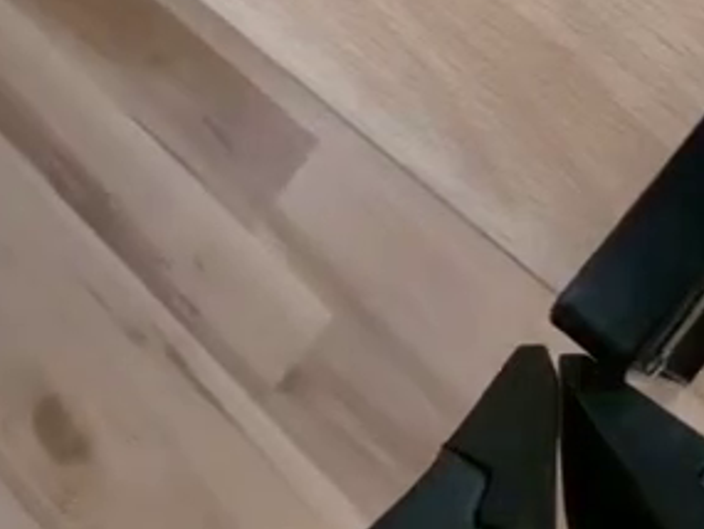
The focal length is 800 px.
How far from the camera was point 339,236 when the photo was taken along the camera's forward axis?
305mm

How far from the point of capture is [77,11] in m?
0.373

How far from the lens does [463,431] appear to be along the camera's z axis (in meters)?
0.078

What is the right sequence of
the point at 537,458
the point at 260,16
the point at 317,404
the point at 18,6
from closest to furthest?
the point at 537,458 → the point at 317,404 → the point at 260,16 → the point at 18,6

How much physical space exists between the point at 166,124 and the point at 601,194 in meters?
0.181

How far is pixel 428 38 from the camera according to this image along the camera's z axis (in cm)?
30.3

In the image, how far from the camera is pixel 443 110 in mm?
296

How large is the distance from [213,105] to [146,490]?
15.2 cm

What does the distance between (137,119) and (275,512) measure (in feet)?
0.556

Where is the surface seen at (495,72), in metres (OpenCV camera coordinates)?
(0.053, -0.071, 0.289)

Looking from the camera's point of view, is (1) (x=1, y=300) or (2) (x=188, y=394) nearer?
(2) (x=188, y=394)

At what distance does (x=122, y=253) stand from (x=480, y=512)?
29.9 centimetres

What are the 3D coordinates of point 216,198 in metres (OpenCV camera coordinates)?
(-0.051, -0.026, 0.330)

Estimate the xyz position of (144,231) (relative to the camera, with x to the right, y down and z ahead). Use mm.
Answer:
(-81, -14, 341)

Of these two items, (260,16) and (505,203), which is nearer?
(505,203)

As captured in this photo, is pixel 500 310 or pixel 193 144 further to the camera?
pixel 193 144

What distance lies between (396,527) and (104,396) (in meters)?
0.293

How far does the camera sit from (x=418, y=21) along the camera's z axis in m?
0.306

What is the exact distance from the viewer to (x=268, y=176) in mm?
322

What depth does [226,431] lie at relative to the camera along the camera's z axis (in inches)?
12.28

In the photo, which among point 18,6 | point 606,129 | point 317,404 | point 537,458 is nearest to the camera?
point 537,458

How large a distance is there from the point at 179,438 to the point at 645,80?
0.712 feet

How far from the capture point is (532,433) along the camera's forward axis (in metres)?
0.076
